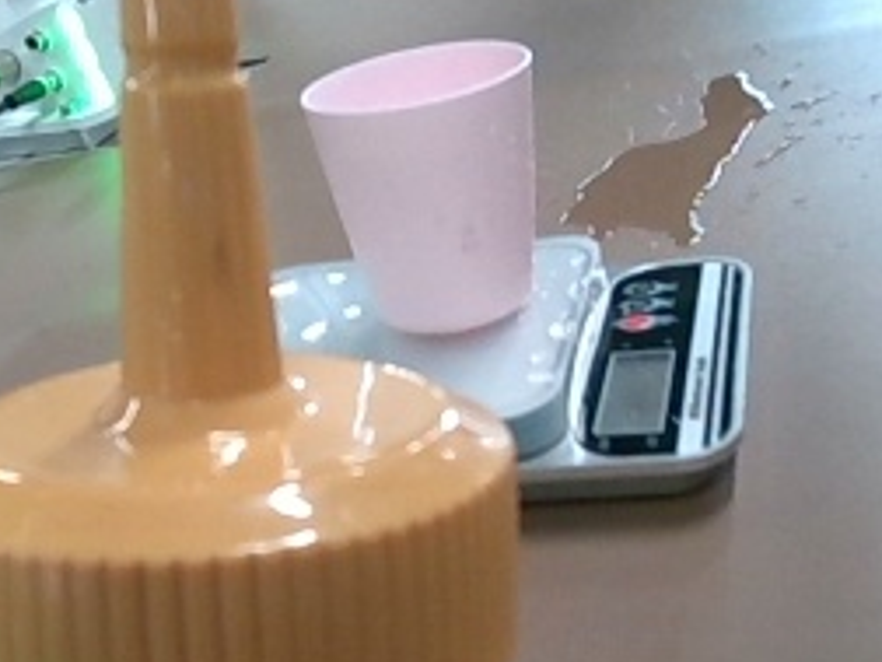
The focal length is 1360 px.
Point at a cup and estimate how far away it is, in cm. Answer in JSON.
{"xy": [425, 134], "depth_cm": 41.8}
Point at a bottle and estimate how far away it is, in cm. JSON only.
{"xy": [204, 565], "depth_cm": 8.7}
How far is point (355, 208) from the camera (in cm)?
44.6
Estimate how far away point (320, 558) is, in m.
0.088
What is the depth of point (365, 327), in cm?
48.6
